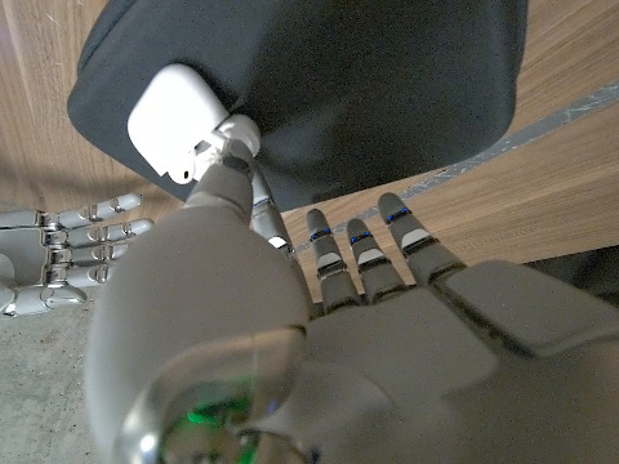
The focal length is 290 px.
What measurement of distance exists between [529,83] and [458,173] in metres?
0.095

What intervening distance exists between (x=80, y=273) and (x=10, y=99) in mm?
163

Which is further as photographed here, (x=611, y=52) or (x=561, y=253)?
(x=561, y=253)

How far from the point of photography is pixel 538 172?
0.945 feet

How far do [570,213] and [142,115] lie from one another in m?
0.424

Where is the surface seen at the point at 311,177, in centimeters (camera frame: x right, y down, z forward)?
(0.0, -3.2, 18.5)

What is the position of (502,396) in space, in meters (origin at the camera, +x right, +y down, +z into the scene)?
(0.033, 0.026, 0.052)

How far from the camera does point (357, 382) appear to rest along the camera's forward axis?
2.15 inches

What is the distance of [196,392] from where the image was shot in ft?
0.142

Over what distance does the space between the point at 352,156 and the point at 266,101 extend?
0.057 metres

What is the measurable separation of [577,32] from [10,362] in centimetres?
93.1

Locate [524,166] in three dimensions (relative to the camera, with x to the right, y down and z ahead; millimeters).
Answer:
(195, -55, 283)

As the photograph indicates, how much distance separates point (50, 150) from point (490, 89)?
41.1 centimetres

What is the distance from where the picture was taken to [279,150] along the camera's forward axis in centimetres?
16.6

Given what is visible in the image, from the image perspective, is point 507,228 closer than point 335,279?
No

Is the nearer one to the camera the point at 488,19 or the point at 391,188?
the point at 488,19

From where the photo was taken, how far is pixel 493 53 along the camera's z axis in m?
0.117

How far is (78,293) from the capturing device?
253 mm

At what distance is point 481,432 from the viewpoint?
0.160 ft

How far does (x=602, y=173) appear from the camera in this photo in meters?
0.284

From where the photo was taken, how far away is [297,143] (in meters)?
0.161

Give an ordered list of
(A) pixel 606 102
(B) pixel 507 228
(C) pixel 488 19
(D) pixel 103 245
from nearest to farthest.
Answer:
1. (C) pixel 488 19
2. (A) pixel 606 102
3. (D) pixel 103 245
4. (B) pixel 507 228

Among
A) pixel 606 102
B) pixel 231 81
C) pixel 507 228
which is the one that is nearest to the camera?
pixel 231 81
